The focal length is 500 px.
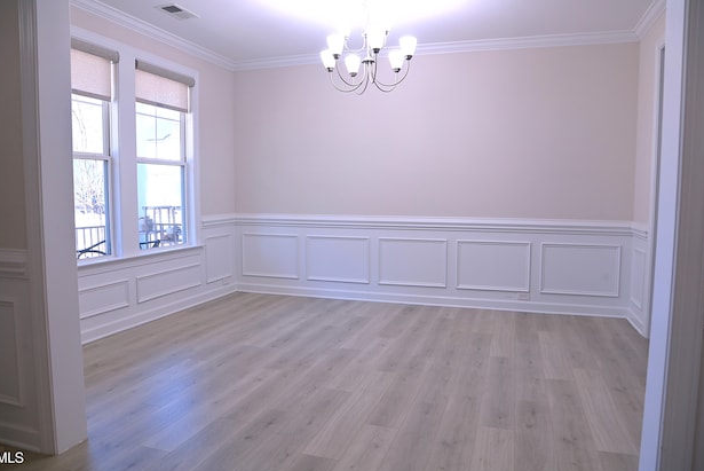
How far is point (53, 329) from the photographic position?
230cm

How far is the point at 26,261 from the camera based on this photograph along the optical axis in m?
2.28

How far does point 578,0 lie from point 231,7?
2796 mm

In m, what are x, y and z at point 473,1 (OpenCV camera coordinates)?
(0.97, -1.86, 3.97)

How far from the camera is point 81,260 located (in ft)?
13.5

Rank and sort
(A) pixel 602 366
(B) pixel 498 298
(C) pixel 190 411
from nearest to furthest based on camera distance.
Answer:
(C) pixel 190 411 → (A) pixel 602 366 → (B) pixel 498 298

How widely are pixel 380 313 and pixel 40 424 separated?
3292 millimetres

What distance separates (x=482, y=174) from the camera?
5.23m

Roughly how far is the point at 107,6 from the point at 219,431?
11.6ft

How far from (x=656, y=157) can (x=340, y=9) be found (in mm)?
2878

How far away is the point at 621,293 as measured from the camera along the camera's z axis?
4.94m

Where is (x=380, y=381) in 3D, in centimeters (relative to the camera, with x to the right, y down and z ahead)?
(19, 96, 330)

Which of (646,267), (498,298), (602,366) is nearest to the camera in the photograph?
(602,366)

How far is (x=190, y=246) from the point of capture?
17.4 ft

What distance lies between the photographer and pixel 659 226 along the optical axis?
1803 mm

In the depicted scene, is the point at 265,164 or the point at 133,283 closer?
the point at 133,283

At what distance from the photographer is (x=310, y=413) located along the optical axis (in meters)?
2.82

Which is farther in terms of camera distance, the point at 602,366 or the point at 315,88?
the point at 315,88

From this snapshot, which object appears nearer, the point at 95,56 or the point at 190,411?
the point at 190,411

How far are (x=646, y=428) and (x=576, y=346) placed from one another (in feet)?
7.44

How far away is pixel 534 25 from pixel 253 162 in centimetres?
338

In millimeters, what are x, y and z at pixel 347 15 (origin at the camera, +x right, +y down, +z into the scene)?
(-38, -1848, 4195)

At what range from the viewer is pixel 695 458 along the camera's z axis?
1732 millimetres
